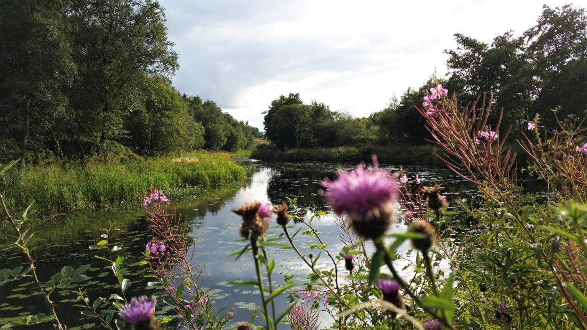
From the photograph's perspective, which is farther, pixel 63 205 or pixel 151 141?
pixel 151 141

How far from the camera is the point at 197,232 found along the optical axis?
21.9ft

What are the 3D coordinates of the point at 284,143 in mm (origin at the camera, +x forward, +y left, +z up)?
(39688, 1158, 2701)

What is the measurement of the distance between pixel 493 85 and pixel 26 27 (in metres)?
22.9

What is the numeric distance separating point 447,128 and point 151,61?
1805 cm

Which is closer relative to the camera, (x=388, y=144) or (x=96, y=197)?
(x=96, y=197)

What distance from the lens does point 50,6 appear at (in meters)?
13.4

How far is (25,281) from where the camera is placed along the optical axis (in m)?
4.51

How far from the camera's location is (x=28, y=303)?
12.2 feet

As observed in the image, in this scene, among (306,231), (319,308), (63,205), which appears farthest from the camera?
(63,205)

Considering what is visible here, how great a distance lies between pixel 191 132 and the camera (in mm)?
25188

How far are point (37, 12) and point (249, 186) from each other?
10.9 m

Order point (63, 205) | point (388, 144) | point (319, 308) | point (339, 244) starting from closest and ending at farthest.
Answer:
point (319, 308), point (339, 244), point (63, 205), point (388, 144)

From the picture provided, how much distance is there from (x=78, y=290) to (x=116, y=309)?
8.82ft

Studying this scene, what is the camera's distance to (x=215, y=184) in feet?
46.2

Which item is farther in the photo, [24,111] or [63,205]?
[24,111]

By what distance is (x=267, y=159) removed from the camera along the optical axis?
36.2m

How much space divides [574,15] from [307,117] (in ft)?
79.6

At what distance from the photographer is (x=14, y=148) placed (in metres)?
13.6

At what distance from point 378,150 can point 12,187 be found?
20.9m

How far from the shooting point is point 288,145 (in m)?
39.4

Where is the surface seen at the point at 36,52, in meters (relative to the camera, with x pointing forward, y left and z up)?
(11.93, 9.72, 4.27)

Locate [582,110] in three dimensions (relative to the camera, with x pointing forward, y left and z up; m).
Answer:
(14.53, -13.29, 2.51)
